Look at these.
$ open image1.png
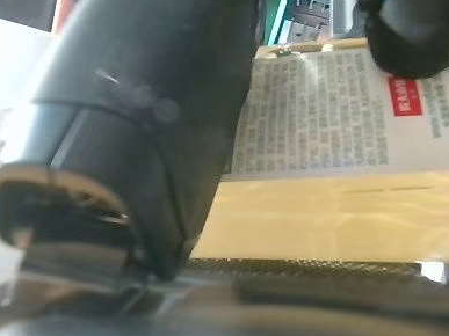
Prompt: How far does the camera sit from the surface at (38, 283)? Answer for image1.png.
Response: 5 centimeters.

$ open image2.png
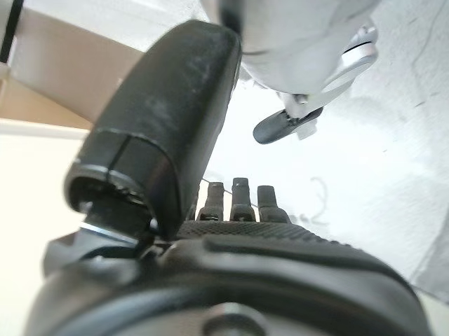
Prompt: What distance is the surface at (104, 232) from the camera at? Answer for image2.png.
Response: 5 centimeters.

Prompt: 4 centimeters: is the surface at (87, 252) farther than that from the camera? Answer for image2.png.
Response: Yes.

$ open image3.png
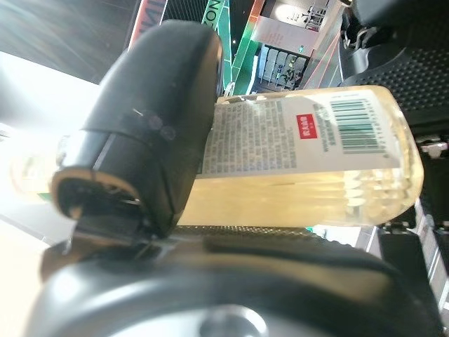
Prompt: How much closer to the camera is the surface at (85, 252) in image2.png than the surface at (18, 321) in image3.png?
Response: 14 centimeters.

